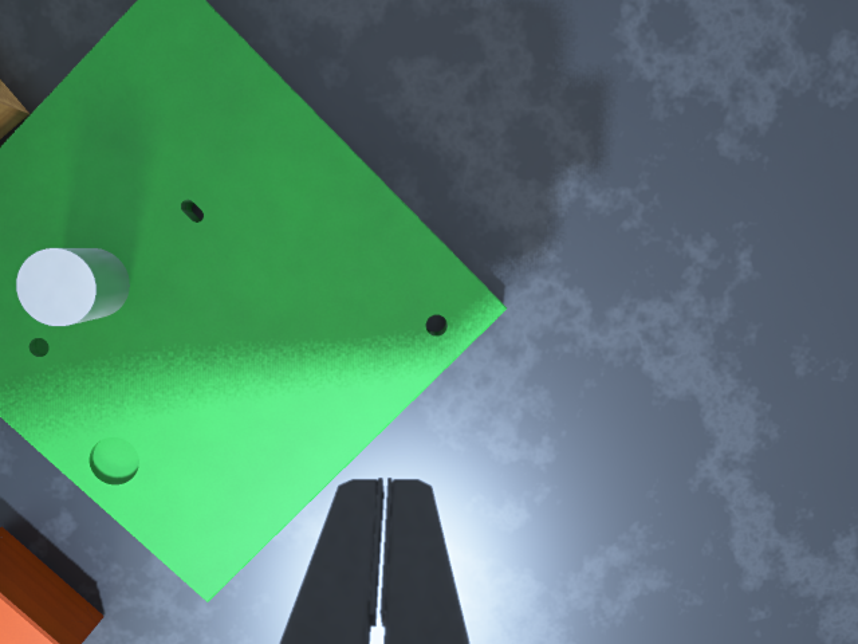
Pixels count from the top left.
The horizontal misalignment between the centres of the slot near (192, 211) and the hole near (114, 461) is 0.10m.
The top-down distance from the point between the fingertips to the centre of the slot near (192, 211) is 0.09m.
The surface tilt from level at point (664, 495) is 0 deg.
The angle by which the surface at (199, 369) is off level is 0 deg.
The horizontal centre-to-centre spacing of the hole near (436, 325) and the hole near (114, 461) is 0.13m.
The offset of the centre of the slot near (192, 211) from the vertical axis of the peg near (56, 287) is 0.04m.
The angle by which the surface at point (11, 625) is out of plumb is 90 deg.
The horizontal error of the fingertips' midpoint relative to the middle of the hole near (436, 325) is 0.02m.
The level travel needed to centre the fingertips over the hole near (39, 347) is 0.13m.
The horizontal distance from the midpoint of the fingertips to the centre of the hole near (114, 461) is 0.11m.
